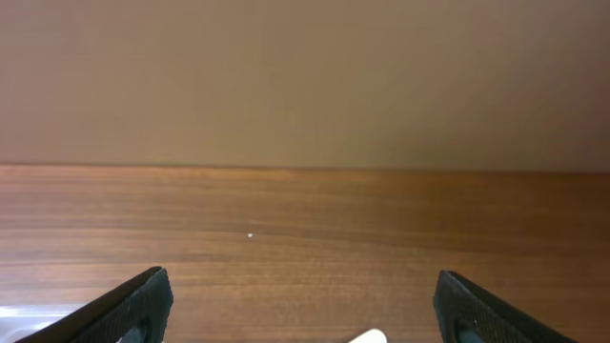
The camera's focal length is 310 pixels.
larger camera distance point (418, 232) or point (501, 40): point (418, 232)
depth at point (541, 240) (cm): 42.9
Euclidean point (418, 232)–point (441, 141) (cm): 13.0
